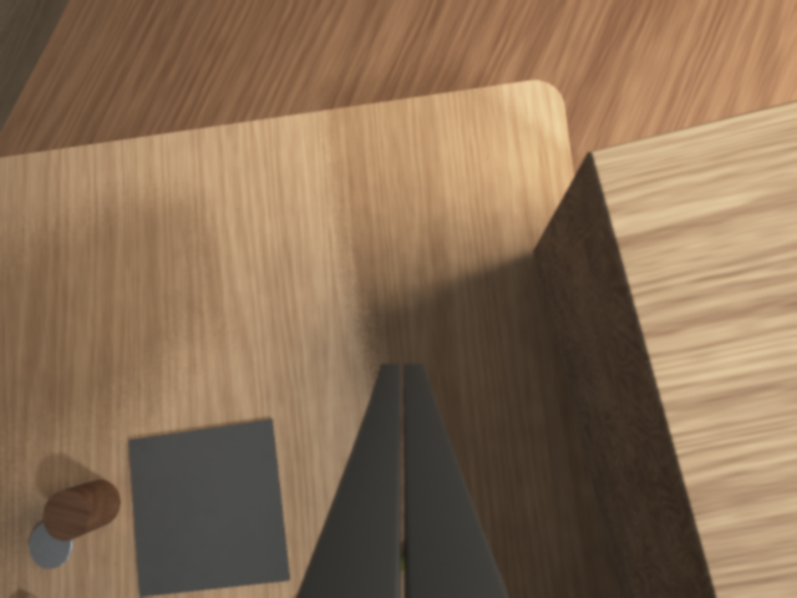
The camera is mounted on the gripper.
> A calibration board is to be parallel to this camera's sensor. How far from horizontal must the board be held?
Approximately 10°
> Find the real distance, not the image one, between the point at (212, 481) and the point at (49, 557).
Approximately 9.4 cm
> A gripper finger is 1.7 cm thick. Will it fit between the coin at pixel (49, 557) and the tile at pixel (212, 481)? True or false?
True
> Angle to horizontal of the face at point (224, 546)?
Approximately 0°
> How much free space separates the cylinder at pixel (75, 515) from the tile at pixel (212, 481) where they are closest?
Approximately 0.8 cm
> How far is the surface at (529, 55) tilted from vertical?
Approximately 90°
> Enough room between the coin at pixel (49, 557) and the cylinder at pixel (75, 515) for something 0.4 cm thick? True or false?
True
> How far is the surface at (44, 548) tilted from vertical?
Approximately 90°
